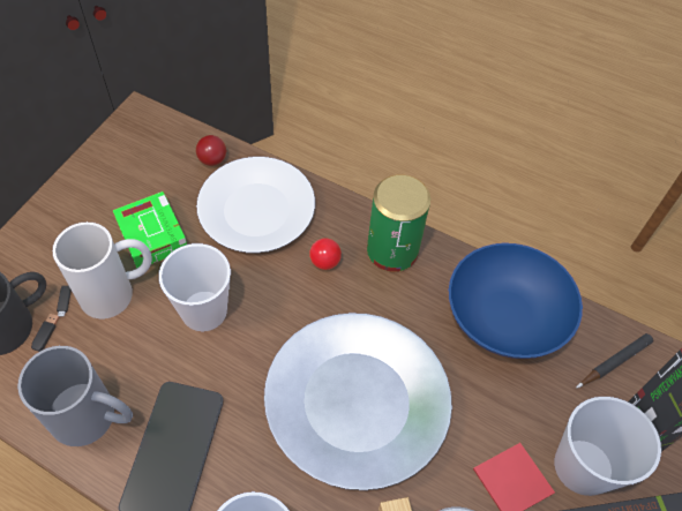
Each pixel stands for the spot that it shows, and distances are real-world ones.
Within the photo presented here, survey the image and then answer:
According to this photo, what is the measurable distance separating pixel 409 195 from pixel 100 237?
1.196 ft

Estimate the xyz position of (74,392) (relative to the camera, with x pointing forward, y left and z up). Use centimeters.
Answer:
(84.0, 31.1, -16.1)

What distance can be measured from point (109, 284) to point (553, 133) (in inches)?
65.20

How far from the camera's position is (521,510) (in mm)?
793

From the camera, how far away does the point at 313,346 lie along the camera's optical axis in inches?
34.49

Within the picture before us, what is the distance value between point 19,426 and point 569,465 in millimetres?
601

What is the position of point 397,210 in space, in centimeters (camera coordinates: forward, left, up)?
(85.1, -6.4, 5.1)

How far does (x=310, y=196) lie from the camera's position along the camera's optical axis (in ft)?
3.23

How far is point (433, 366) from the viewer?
863 mm

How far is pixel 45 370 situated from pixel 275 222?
350mm

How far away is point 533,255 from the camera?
36.53 inches

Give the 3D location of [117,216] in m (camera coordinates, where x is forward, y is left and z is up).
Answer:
(0.945, 0.292, 0.051)

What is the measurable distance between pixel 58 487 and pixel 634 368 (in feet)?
4.11

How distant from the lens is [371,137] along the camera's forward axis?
7.104 feet

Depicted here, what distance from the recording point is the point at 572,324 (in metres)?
0.88

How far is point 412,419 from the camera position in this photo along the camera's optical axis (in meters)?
0.84

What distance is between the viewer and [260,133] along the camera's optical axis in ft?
6.95
